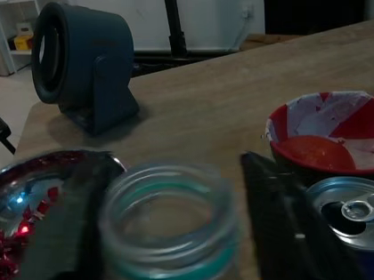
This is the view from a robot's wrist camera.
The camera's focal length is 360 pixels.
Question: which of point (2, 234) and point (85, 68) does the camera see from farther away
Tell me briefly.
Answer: Point (85, 68) is further.

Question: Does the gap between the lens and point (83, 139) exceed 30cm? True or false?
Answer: true

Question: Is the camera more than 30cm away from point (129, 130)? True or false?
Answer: true

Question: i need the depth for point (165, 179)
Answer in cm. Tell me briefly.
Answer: 11cm.

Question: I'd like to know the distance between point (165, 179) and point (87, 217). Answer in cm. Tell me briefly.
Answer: The distance is about 4cm.

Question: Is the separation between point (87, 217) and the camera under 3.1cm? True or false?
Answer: false

